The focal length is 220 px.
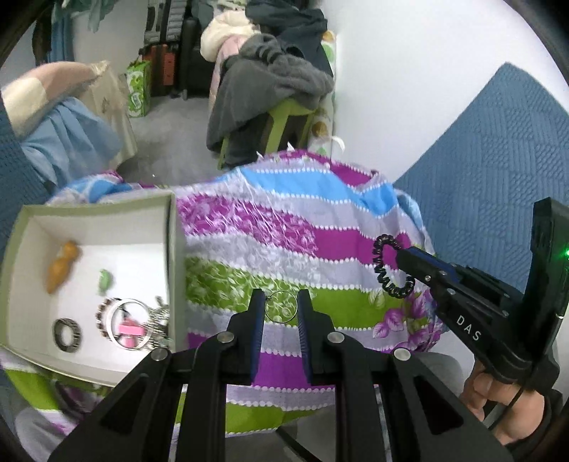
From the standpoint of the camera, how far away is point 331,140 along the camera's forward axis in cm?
58.6

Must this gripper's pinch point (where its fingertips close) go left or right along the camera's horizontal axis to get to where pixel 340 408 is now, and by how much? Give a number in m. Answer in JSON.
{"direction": "right", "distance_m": 0.017}

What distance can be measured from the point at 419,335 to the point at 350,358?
0.341 metres

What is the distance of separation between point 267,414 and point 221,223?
26.7cm

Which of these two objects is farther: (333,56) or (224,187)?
(333,56)

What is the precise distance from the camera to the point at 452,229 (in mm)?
321

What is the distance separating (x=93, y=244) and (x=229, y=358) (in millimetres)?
307

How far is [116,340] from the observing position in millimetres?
194

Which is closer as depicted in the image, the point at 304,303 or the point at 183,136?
the point at 304,303

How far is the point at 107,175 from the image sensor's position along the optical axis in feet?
1.020

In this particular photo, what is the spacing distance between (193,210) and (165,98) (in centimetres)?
148.6

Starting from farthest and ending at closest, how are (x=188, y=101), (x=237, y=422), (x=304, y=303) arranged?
(x=188, y=101) > (x=237, y=422) > (x=304, y=303)

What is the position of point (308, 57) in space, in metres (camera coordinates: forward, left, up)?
(0.630, -0.110, 0.703)

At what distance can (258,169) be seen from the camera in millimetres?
411

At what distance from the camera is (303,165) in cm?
41.2

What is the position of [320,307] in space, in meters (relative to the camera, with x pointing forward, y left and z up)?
(0.297, -0.058, -0.098)

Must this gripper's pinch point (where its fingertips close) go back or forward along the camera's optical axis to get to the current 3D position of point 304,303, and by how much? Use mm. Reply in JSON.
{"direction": "back", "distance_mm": 26}

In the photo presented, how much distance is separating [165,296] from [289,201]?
251 millimetres

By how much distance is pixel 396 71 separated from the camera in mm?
434

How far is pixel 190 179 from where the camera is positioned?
0.882 metres

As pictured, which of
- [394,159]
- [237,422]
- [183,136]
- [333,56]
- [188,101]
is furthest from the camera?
[188,101]

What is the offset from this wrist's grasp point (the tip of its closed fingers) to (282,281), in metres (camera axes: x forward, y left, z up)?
(0.172, -0.005, -0.025)

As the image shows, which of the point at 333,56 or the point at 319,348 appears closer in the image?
the point at 319,348

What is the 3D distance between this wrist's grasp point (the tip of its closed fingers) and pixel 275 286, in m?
0.168

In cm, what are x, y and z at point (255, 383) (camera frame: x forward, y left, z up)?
(20.9, 2.8, -16.5)

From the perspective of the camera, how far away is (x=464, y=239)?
0.969 ft

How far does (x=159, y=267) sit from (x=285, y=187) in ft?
0.825
